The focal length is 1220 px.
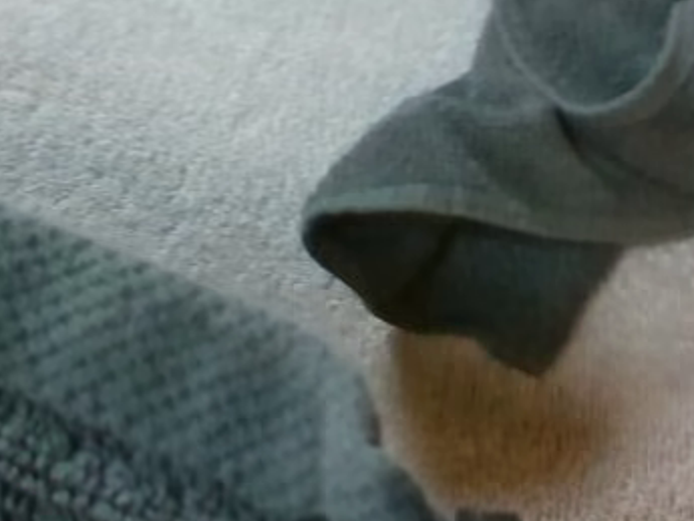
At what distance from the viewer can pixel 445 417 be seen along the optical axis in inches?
13.76

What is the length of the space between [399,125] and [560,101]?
4.4 cm

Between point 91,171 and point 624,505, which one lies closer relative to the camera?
point 624,505

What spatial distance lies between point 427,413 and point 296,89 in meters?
0.119

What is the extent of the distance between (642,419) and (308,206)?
11.0 cm

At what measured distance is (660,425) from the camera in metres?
0.341

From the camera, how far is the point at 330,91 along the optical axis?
0.400 meters

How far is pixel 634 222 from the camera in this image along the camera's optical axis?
13.96 inches

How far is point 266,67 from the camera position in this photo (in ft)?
1.336

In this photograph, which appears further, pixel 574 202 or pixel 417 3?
pixel 417 3

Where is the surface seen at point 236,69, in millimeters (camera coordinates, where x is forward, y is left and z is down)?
(408, 37, -64)

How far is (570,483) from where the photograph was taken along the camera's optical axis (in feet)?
1.107

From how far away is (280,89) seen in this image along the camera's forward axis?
0.403 meters

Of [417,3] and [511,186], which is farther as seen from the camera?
[417,3]

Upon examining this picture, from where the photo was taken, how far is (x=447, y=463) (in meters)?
0.344

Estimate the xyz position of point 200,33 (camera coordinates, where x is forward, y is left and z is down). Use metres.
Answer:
(0.416, 0.050, -0.077)

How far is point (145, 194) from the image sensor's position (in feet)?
1.288

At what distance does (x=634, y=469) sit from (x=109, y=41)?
22.4 cm

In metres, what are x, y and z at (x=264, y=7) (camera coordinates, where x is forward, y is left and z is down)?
(0.417, 0.028, -0.086)

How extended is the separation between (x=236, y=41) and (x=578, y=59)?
0.126 m

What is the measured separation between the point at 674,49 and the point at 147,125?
0.170m
